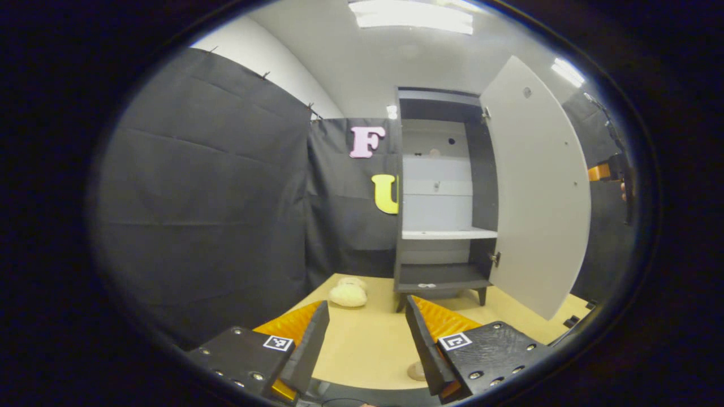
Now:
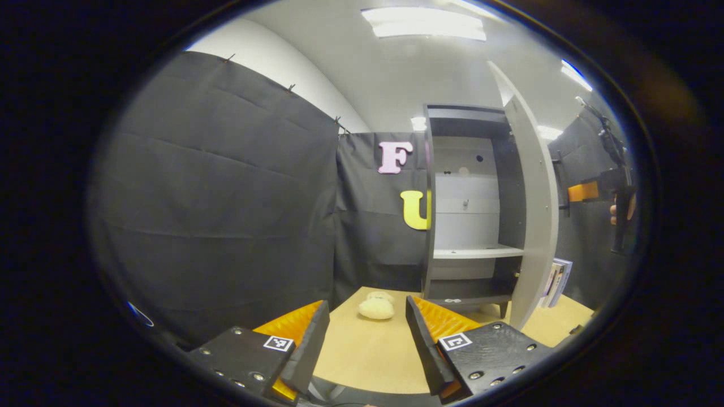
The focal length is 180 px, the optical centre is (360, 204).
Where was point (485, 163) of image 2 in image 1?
[457, 146]
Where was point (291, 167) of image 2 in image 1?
[260, 152]
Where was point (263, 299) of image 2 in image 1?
[237, 288]
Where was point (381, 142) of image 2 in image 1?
[353, 127]
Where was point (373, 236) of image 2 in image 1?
[344, 221]
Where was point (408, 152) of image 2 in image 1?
[380, 137]
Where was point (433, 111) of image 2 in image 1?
[404, 92]
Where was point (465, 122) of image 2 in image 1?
[436, 105]
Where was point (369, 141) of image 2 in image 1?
[341, 126]
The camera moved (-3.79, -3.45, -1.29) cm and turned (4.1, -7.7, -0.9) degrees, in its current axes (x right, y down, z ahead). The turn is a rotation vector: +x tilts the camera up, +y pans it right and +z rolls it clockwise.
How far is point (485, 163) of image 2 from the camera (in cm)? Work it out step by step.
Match in image 1: (457, 146)
Lens distortion: too large to triangulate
Depth ≈ 78.1 cm
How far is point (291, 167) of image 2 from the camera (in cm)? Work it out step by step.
Match in image 1: (260, 152)
Lens distortion: too large to triangulate
Depth ≈ 104.5 cm
